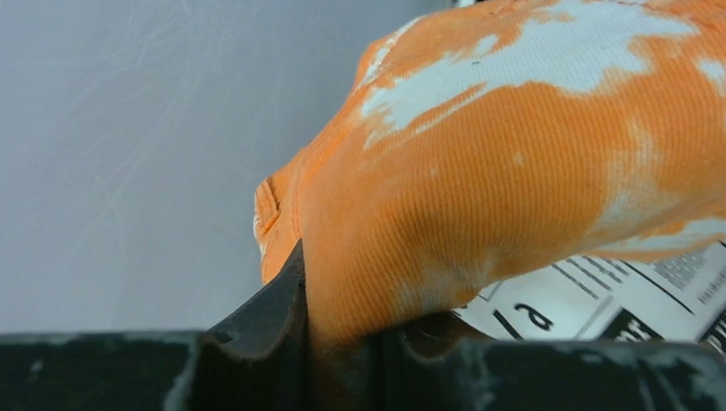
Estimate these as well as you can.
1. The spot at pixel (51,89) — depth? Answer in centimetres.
Looks like 29.7 centimeters.
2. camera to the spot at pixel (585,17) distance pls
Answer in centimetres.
Around 9.1 centimeters.
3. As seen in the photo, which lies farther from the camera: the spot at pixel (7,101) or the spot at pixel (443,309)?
That's the spot at pixel (7,101).
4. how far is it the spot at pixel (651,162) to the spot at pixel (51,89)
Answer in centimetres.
Looks like 35.1 centimeters.
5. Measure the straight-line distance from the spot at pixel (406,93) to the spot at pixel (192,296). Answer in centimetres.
~34.1 centimeters
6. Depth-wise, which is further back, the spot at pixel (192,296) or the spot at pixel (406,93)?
That would be the spot at pixel (192,296).
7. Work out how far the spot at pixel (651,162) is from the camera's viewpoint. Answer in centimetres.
Estimated at 8.0 centimeters.
